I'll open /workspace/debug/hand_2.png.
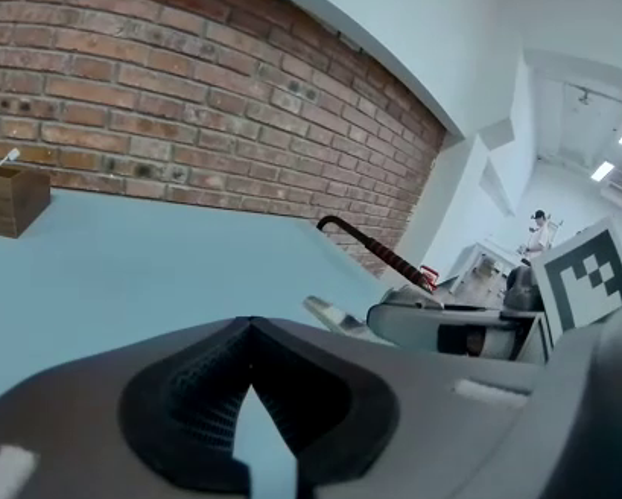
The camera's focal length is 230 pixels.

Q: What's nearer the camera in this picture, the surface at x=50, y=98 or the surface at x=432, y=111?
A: the surface at x=50, y=98
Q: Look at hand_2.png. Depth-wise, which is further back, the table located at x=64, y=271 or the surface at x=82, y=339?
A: the table located at x=64, y=271
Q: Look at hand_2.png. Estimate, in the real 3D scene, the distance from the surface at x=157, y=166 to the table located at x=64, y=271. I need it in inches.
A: 14.6 inches
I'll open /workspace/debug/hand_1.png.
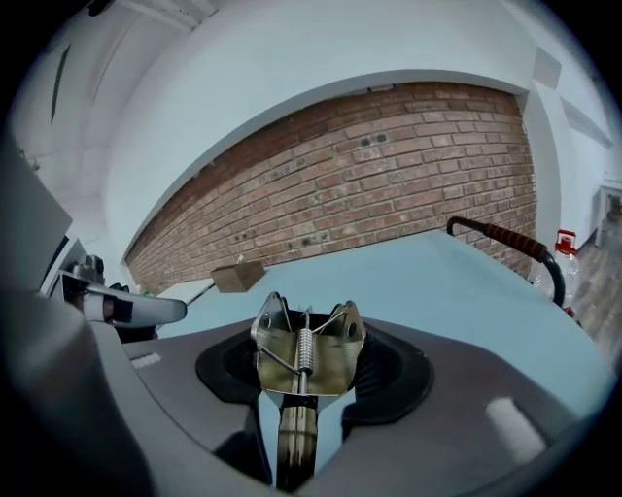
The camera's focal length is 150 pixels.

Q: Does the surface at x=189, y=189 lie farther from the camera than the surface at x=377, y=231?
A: yes
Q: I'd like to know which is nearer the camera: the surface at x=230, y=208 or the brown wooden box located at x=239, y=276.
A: the brown wooden box located at x=239, y=276
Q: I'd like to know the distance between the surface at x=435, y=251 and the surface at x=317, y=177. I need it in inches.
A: 20.8 inches
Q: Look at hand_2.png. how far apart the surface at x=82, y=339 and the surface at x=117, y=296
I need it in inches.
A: 3.4 inches
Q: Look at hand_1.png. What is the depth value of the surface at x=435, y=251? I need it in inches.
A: 15.5 inches
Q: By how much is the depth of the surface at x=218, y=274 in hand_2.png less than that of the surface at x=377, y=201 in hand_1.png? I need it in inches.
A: 6.3 inches
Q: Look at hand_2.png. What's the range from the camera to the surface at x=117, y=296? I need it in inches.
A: 10.1 inches
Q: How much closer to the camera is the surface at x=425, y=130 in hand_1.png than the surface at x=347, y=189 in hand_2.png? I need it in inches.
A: 21.6 inches
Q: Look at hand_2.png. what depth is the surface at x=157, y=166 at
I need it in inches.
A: 18.9 inches
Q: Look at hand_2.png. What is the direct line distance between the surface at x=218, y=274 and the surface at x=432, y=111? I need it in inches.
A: 47.2 inches
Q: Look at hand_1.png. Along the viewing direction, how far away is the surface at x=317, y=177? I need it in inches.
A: 23.4 inches
